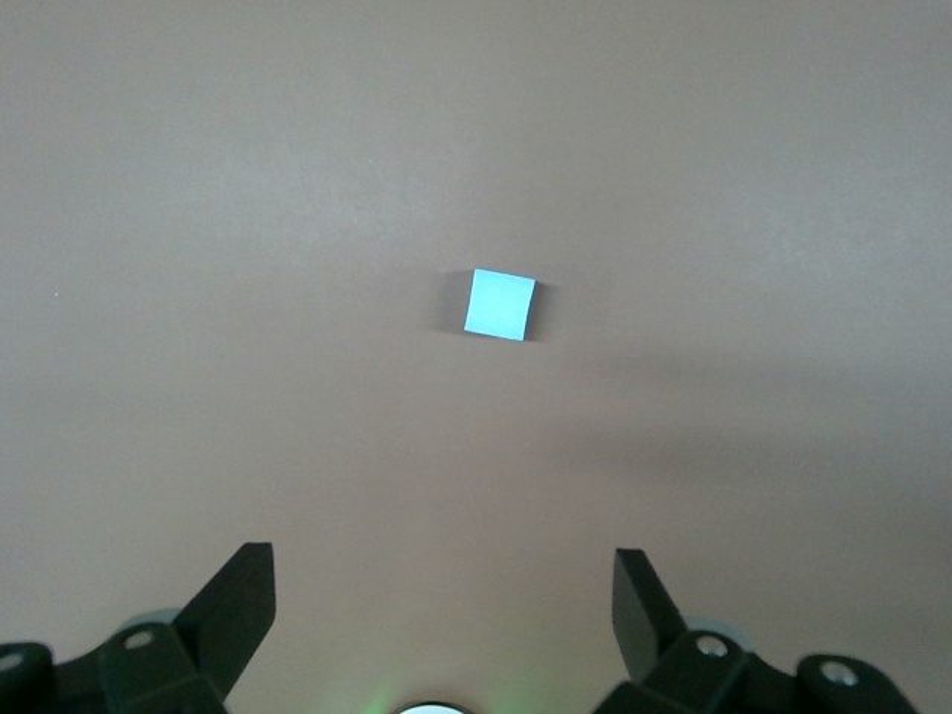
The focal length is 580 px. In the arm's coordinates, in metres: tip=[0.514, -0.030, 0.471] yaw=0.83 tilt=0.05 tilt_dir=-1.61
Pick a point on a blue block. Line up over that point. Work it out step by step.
Blue block: pixel (500, 296)
Going straight down, the gripper lands at: (488, 368)
Gap right in the picture ~ 0.015 m
Gap up in the picture ~ 0.077 m
Picture right, in the arm's axes = (cos(yaw), sin(yaw)) = (cos(0.83), sin(0.83)) = (0.675, 0.738)
Picture up, in the arm's axes = (-sin(yaw), cos(yaw)) = (-0.738, 0.675)
Move = gap right * picture right + gap up * picture up = 0.015 * (0.675, 0.738) + 0.077 * (-0.738, 0.675) = (-0.047, 0.063) m
Goal = tip + move = (0.514, -0.030) + (-0.047, 0.063) = (0.467, 0.033) m
Distance to move = sqrt((-0.047)**2 + 0.063**2) = 0.079 m
Already lined up (within 0.02 m)? 0.079 >= 0.02, so no
